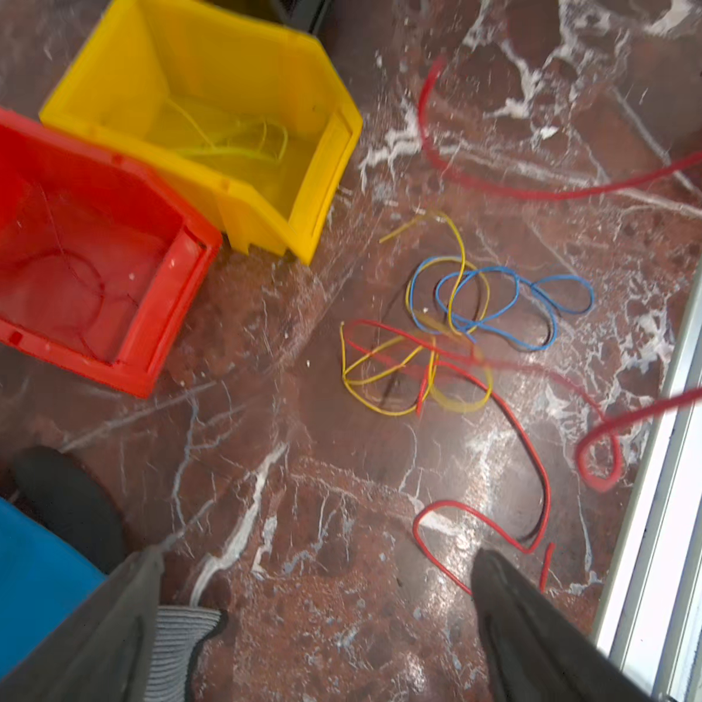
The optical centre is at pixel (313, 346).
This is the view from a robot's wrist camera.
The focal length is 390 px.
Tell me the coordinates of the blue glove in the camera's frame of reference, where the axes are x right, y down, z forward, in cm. (-16.6, 12.4, 22.6)
